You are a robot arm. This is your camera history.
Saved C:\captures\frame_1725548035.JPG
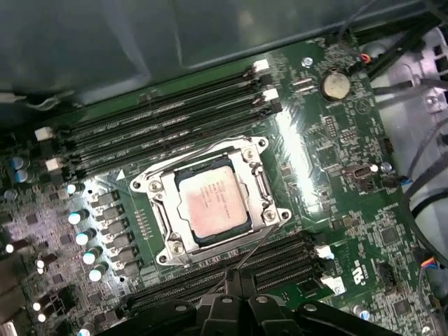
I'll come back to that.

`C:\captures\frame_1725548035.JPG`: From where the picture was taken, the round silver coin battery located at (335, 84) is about 21 cm away.
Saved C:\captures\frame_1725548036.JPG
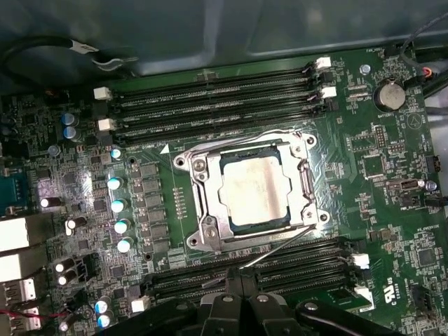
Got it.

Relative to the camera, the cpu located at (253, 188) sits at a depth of 19 cm.
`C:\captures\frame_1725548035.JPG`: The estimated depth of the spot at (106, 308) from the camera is 20 cm.
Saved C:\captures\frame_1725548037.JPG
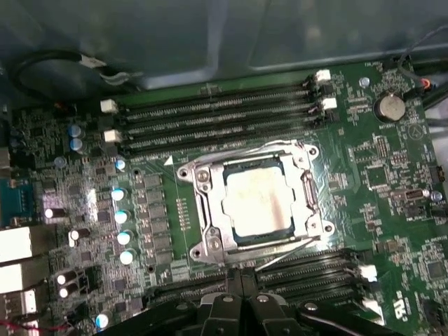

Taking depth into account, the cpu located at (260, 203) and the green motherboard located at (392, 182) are 10 cm apart.
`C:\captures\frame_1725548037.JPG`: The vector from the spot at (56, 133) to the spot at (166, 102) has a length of 8 cm.
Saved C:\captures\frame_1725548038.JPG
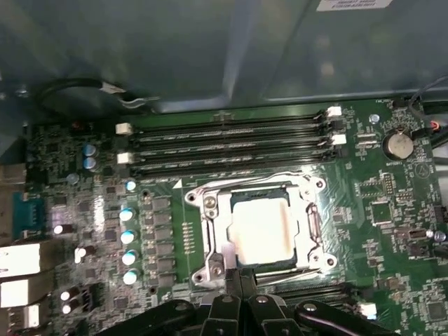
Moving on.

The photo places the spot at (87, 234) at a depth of 19 cm.
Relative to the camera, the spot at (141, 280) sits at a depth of 19 cm.
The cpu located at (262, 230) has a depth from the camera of 19 cm.
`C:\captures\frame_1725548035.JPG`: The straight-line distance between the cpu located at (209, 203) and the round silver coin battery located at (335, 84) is 13 cm.
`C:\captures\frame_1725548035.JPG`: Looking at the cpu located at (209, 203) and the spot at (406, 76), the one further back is the spot at (406, 76).
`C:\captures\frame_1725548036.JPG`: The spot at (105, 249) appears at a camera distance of 19 cm.
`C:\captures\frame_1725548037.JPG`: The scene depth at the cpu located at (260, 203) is 19 cm.
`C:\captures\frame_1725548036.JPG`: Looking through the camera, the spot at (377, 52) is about 21 cm away.
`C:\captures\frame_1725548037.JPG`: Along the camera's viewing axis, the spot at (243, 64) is 19 cm out.
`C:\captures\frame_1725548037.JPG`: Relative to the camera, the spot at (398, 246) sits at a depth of 20 cm.
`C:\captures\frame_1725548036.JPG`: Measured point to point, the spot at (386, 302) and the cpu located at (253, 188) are 13 cm apart.
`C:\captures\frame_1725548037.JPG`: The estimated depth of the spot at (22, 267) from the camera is 16 cm.
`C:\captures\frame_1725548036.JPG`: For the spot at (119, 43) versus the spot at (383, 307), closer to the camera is the spot at (119, 43).
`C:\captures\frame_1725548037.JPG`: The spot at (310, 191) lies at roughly 20 cm from the camera.
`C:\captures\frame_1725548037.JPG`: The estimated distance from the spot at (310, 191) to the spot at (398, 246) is 8 cm.
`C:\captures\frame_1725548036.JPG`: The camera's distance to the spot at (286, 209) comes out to 19 cm.
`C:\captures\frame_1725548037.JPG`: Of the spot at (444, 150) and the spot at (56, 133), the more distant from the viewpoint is the spot at (444, 150).
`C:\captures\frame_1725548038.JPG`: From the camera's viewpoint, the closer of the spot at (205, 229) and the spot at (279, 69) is the spot at (279, 69).
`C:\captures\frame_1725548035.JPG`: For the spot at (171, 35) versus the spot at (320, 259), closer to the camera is the spot at (171, 35).
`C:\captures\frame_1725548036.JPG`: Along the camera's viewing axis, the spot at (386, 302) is 20 cm out.
